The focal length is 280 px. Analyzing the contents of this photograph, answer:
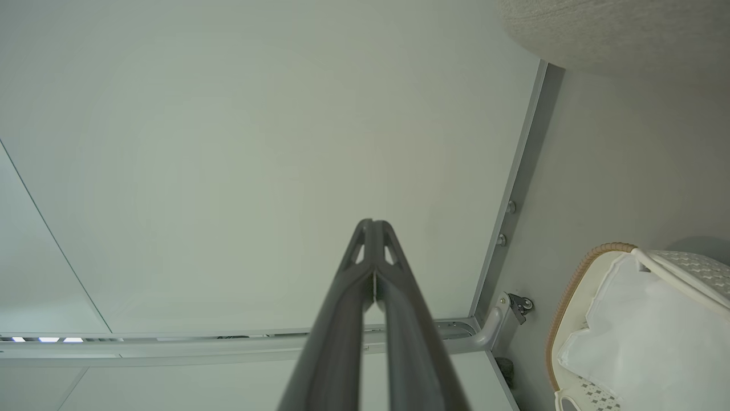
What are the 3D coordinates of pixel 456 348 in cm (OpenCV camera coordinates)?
(26.2, 40.9, 79.2)

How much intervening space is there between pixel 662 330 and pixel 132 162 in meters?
0.987

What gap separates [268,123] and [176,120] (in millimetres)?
187

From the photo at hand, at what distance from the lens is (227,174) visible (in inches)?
24.97

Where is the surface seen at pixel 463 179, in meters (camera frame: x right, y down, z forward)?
(0.245, -0.063, 0.688)

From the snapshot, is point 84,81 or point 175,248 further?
point 175,248

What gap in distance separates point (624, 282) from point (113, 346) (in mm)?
1208

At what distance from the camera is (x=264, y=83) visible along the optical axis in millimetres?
557

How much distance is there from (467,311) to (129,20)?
111.8cm

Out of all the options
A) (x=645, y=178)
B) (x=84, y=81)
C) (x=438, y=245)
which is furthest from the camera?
(x=438, y=245)

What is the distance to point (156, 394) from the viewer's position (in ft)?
2.252

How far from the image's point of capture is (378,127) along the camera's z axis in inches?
24.19

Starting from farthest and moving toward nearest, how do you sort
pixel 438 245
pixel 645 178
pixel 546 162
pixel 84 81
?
pixel 438 245 > pixel 546 162 > pixel 84 81 > pixel 645 178

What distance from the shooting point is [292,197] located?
67.6cm

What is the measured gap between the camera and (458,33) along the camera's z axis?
53.7cm

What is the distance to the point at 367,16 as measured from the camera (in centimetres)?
51.7

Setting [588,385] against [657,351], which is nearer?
[657,351]

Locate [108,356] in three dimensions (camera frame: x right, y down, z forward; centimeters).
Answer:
(-75.1, 44.2, 77.8)

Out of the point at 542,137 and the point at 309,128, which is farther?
the point at 542,137

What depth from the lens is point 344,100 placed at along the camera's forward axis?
1.915 feet

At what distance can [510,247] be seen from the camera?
2.685ft

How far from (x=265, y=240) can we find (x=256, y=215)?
0.248 feet

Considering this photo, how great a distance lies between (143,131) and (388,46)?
53.5cm
